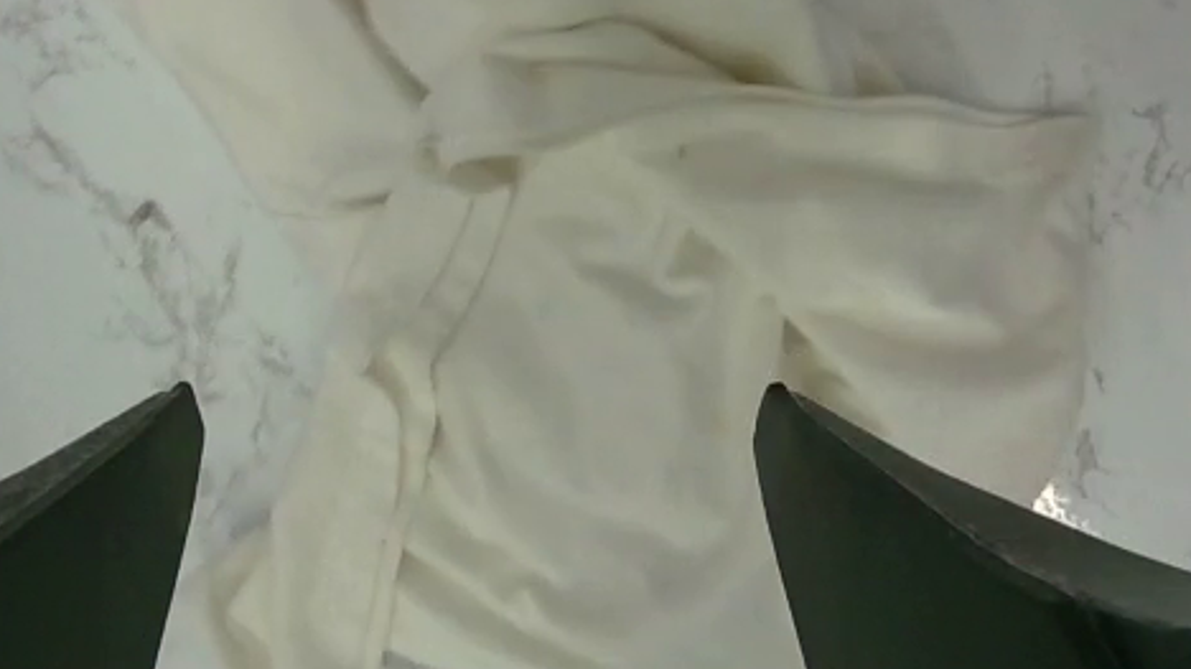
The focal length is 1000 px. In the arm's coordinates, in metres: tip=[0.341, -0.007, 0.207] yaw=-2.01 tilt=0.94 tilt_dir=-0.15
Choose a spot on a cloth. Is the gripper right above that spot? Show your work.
Cloth: pixel (494, 31)
Going straight down, the gripper lands at: (689, 351)
Offset right in the picture ≈ -0.030 m
Offset up in the picture ≈ 0.084 m
Picture right, in the arm's axes = (cos(yaw), sin(yaw)) = (cos(-2.01), sin(-2.01)) = (-0.425, -0.905)
Picture up, in the arm's axes = (-sin(yaw), cos(yaw)) = (0.905, -0.425)
Move = offset right × picture right + offset up × picture up = -0.030 × (-0.425, -0.905) + 0.084 × (0.905, -0.425) = (0.089, -0.009) m
New position = tip + move = (0.341, -0.007) + (0.089, -0.009) = (0.430, -0.016) m
Distance to move = √(0.089² + (-0.009)²) = 0.089 m
Lined up (within 0.02 m)? 0.089 ≥ 0.02, so no
